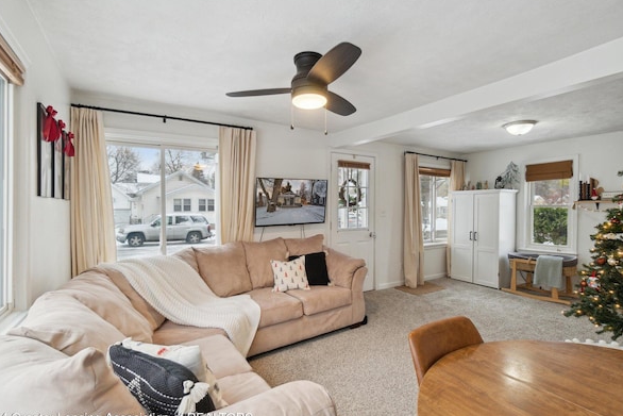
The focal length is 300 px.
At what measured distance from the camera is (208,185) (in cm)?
376

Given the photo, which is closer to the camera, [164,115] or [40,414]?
[40,414]

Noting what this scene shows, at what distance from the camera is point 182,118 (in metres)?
3.50

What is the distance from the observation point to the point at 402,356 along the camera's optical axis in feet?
9.03

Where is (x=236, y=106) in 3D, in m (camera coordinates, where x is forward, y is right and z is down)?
(3.40, -0.83, -1.13)

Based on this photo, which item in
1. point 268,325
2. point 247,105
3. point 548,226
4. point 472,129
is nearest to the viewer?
point 268,325

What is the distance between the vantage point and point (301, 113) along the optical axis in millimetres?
3569

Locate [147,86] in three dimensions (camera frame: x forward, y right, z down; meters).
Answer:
(2.85, -1.53, -1.13)

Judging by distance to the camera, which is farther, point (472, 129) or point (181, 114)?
point (472, 129)

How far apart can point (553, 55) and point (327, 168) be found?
290 centimetres

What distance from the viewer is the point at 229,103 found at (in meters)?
3.29

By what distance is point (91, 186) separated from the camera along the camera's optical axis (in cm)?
299

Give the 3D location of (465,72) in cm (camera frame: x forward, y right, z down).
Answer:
(243, 125, -109)

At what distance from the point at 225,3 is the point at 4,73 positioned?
112 cm

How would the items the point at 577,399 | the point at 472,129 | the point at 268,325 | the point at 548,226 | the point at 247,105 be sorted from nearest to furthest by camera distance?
1. the point at 577,399
2. the point at 268,325
3. the point at 247,105
4. the point at 472,129
5. the point at 548,226

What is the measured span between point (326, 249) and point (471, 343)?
270 cm

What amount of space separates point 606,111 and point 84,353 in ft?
16.1

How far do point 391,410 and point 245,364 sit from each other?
1.07 meters

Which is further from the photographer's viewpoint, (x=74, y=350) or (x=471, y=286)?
(x=471, y=286)

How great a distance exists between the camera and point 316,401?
41.9 inches

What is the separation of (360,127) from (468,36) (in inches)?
85.0

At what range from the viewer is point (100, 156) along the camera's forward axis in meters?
3.02

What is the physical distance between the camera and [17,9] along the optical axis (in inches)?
60.6
